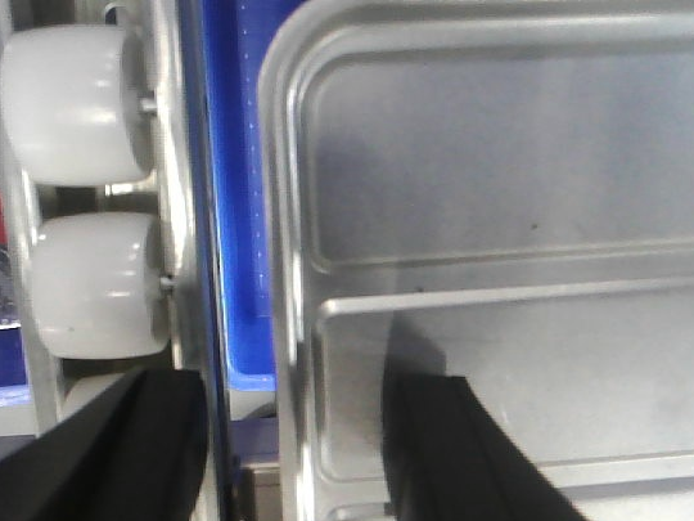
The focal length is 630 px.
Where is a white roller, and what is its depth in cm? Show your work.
Pixel: (71, 86)
Edge pixels: (66, 26), (81, 184)
Apparent size = √((81 − 66)² + (184 − 26)²) = 159 px
Physical size ≈ 3.1 cm
Distance = focal length × physical size / apparent size = 630 × 3.1 / 159 = 12.3 cm
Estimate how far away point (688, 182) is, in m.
0.119
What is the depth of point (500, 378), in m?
0.128
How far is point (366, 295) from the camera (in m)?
0.121
